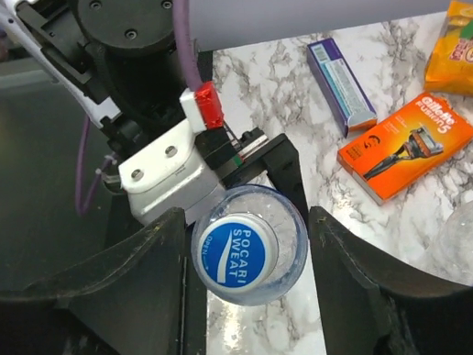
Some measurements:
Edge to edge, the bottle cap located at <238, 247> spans 3.0 centimeters.
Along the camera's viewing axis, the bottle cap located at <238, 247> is 13.3 centimeters out.
